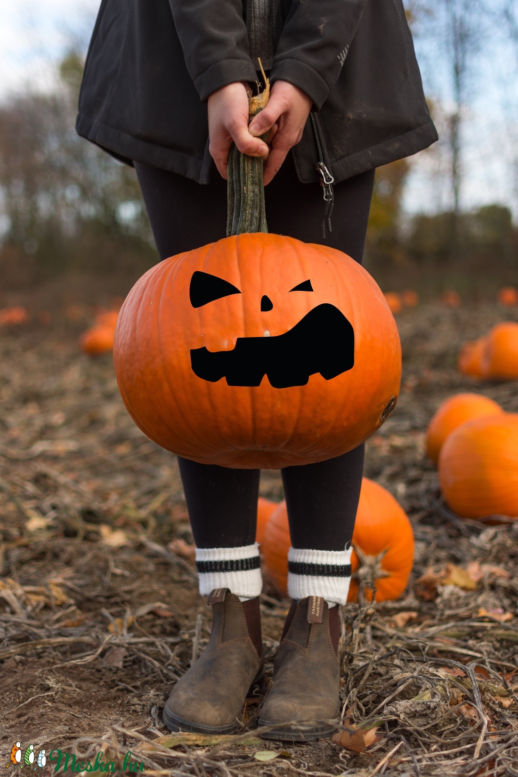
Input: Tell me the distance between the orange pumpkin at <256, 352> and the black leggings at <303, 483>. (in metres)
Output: around 0.28 m
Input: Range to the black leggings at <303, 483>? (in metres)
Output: around 1.47 m
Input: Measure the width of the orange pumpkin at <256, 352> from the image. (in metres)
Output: around 0.39 m
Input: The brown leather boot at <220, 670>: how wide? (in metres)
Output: around 0.10 m
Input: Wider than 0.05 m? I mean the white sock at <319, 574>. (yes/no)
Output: yes
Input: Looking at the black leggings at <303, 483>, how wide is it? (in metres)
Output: around 0.42 m
